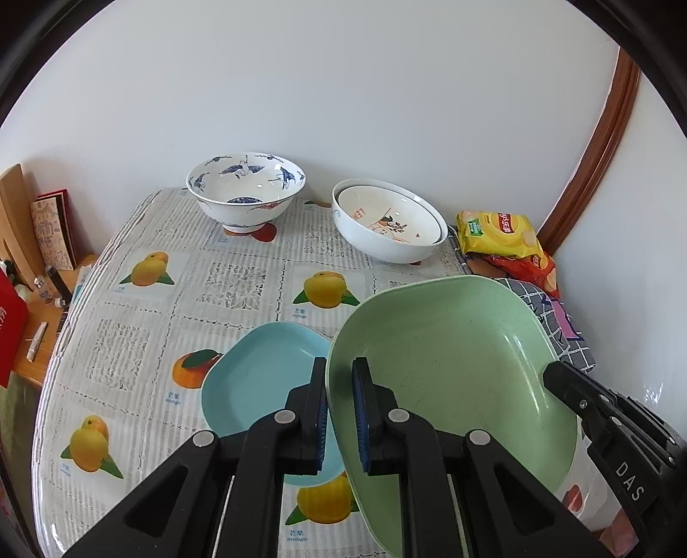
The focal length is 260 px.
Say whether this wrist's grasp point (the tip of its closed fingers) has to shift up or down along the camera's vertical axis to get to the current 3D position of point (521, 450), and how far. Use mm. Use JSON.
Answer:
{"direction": "down", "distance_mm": 58}

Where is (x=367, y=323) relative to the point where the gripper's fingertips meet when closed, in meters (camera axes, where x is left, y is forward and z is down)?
(-0.015, 0.005, -0.022)

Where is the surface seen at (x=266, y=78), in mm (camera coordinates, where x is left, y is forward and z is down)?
(119, 310, -363)

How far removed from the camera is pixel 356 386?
10.0cm

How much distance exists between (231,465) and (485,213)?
1.868ft

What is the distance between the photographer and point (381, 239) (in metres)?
0.339

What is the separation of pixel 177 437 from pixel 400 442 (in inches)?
8.77

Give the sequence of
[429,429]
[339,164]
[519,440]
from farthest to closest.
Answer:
[339,164]
[519,440]
[429,429]

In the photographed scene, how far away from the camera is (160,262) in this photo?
0.304 metres

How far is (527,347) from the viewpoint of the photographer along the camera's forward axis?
141 millimetres

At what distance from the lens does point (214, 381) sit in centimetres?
20.6

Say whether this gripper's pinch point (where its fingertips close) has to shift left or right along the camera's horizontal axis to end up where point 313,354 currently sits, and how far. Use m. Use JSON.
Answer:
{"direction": "left", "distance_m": 0.026}

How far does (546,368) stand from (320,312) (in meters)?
0.250

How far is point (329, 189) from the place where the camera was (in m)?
0.484

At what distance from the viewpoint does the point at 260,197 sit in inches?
16.41

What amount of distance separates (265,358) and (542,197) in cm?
73.8

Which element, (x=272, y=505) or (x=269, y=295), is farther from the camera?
(x=269, y=295)

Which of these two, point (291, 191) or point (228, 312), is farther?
point (291, 191)

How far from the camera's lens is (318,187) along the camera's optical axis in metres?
0.480

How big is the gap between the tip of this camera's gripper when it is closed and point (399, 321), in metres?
0.045

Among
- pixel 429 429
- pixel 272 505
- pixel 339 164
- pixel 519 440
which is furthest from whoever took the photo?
pixel 339 164

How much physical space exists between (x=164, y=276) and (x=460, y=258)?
19.83 inches

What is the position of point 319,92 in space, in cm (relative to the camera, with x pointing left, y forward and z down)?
(3.4, 34.2, -34.6)

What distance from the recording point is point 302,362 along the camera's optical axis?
260mm

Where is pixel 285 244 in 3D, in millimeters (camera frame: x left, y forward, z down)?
(81, 386, -81)

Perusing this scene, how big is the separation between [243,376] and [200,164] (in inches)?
13.11
